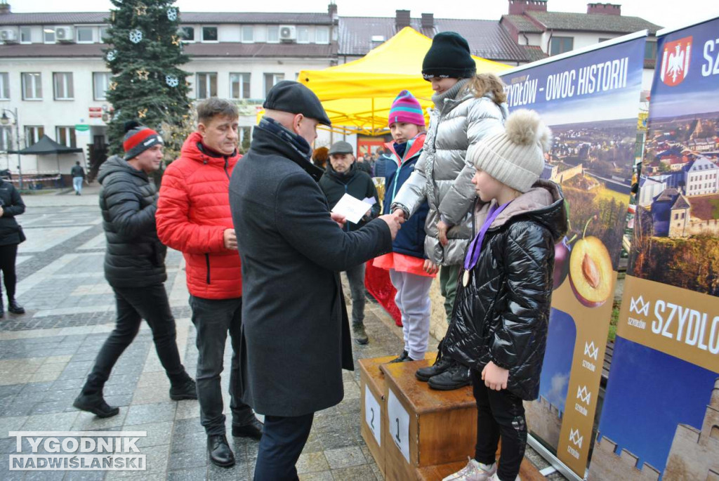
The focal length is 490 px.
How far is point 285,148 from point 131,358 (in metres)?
3.38

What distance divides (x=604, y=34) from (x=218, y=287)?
1460 inches

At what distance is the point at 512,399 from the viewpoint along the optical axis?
6.60 feet

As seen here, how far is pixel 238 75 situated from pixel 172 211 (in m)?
34.1

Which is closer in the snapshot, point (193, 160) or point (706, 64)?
point (706, 64)

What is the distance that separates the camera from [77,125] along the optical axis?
110 ft

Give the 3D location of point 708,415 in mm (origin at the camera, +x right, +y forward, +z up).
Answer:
(1380, 1929, -691)

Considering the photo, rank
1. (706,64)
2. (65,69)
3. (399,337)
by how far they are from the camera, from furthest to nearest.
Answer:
1. (65,69)
2. (399,337)
3. (706,64)

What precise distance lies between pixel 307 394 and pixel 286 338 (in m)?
0.26

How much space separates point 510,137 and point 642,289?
1.00 meters

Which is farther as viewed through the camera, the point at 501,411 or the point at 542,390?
the point at 542,390

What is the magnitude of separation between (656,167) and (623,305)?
2.15ft

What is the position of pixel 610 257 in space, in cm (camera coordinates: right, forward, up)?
(126, 245, -8)

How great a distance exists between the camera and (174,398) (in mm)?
3707

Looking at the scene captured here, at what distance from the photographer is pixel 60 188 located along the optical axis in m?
29.7

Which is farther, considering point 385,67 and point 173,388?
point 385,67

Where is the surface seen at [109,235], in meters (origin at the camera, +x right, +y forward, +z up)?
(-1.71, 3.34, 0.03)

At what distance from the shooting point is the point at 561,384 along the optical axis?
2.75 meters

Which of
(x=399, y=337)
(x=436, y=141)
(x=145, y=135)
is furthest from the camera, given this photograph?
(x=399, y=337)

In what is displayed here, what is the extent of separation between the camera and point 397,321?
5391 millimetres

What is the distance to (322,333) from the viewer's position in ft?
6.82

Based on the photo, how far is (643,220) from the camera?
226 centimetres

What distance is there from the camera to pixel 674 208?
211 centimetres
